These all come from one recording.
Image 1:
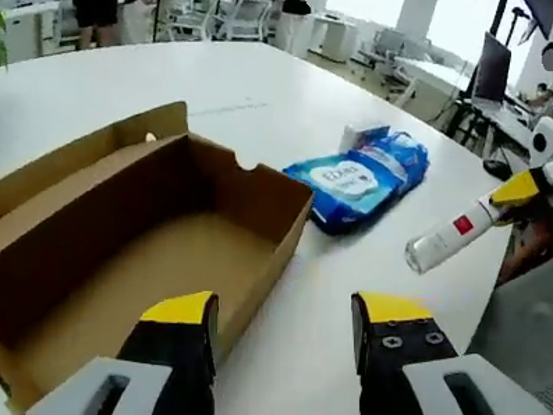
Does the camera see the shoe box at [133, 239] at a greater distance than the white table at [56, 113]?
no
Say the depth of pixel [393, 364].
Somewhere near 2.4 inches.
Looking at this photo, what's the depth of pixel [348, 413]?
Its depth is about 7.8 inches.
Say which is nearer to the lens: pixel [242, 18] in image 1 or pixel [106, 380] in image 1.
The closer one is pixel [106, 380] in image 1.
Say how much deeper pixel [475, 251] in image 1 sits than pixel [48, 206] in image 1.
7.1 inches, approximately.
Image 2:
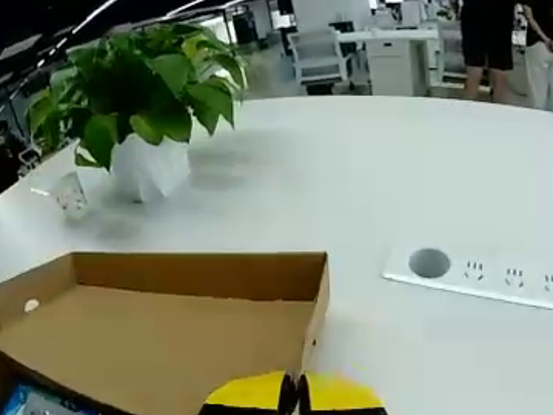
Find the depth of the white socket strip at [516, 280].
About 9.4 inches from the camera.
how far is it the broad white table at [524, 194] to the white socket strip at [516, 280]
The distance is about 6.4 inches.
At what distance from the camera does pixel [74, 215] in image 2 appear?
I'd estimate 21.9 inches.
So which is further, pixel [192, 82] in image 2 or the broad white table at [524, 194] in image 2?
Pixel [192, 82] in image 2 is deeper.
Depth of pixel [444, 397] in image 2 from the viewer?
Depth: 6.9 inches.
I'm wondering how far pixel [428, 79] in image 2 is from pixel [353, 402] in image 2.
About 128.0 inches.
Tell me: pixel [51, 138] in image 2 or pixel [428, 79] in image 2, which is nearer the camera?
Pixel [51, 138] in image 2 is nearer the lens.
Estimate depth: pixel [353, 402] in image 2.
It's 3.2 inches away.
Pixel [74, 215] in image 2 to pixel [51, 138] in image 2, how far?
7.4 inches or so.
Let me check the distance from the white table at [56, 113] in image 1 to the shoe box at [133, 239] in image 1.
Estimated: 14.5 inches.
